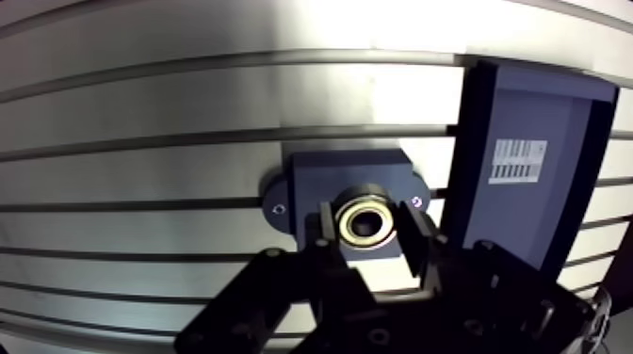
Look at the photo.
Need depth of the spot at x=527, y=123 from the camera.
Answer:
22.7 centimetres.
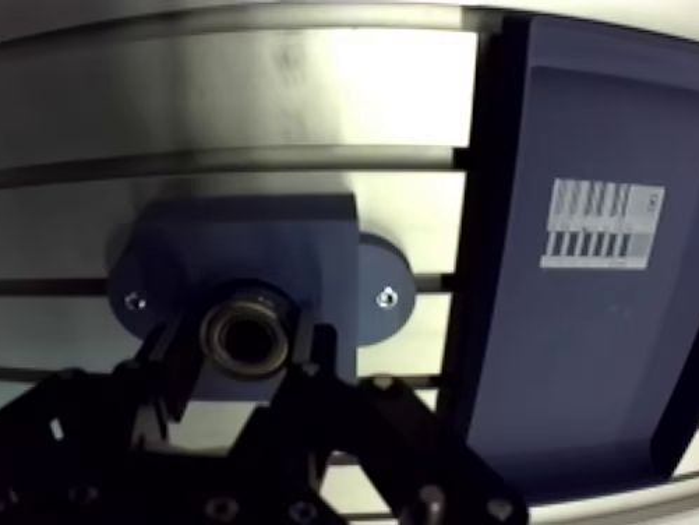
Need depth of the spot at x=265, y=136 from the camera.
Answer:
17.8 centimetres.
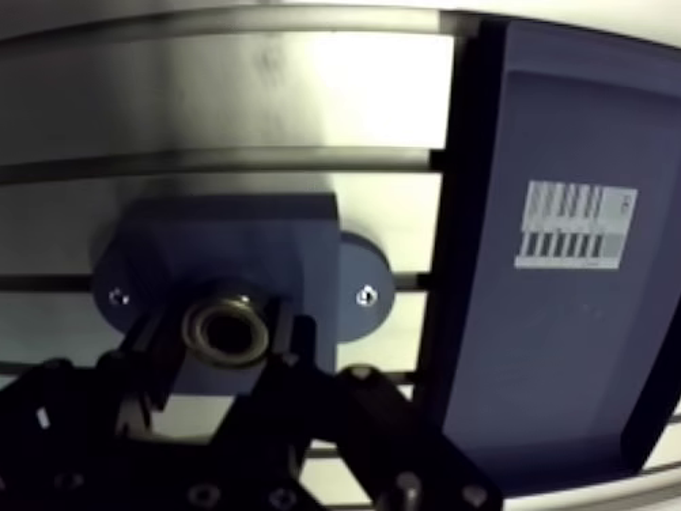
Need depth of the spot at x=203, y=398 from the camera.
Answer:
22.9 centimetres.
